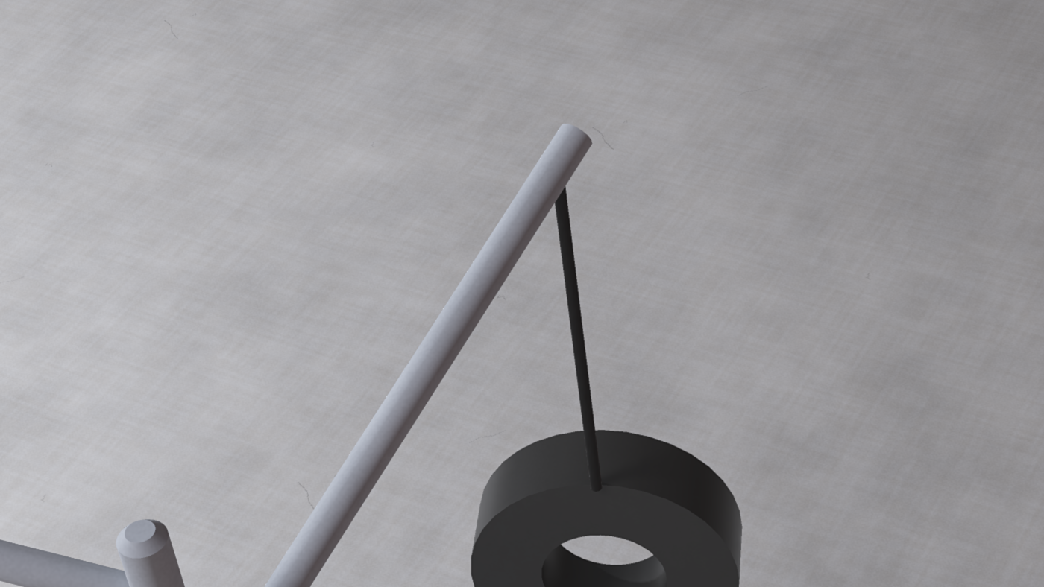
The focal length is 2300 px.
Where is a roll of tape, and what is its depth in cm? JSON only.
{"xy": [627, 506], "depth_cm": 56.4}
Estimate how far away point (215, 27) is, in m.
1.164
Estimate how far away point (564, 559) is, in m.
0.603
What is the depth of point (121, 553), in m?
0.419
